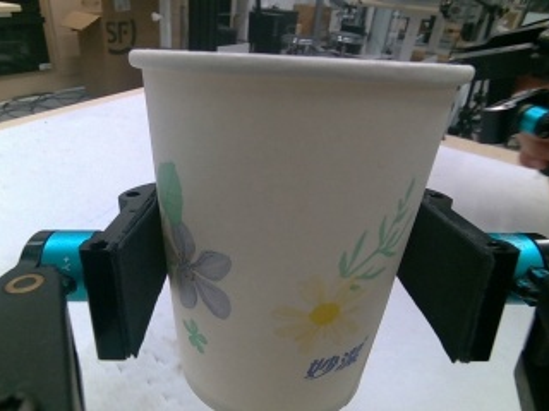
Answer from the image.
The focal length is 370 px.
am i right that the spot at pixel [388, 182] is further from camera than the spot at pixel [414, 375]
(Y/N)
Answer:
N
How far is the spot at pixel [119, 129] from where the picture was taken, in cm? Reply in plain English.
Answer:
Close to 39.7 centimetres.
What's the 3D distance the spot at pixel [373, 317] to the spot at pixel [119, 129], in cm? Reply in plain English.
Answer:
38.0 centimetres or so.
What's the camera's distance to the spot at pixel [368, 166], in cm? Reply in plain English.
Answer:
The camera is 6.6 centimetres from the spot at pixel [368, 166].
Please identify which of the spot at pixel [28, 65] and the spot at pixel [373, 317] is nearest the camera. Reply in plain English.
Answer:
The spot at pixel [373, 317] sits closer.
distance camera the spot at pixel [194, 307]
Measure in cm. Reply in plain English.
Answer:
Estimated at 8.6 centimetres.
